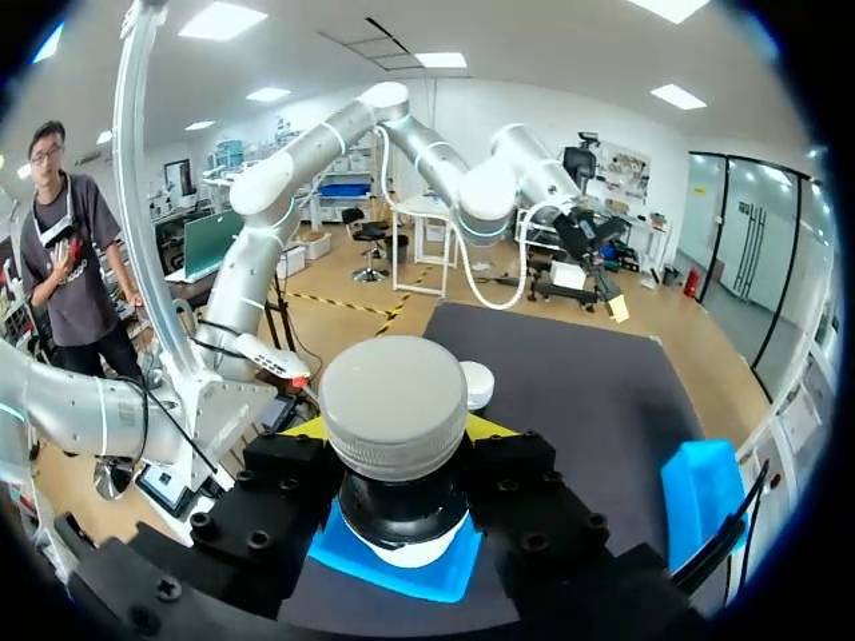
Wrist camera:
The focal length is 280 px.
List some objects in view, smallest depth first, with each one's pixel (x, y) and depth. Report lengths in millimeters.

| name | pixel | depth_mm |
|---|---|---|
| white round lid | [393, 409] | 70 |
| white round lid | [480, 381] | 218 |
| white table | [421, 207] | 2122 |
| white storage box | [571, 277] | 2233 |
| black office chair | [373, 233] | 2560 |
| white storage box | [291, 262] | 2662 |
| white storage box | [313, 250] | 2990 |
| white storage box | [434, 233] | 3409 |
| white storage box | [358, 162] | 3723 |
| blue plastic bin | [342, 188] | 3940 |

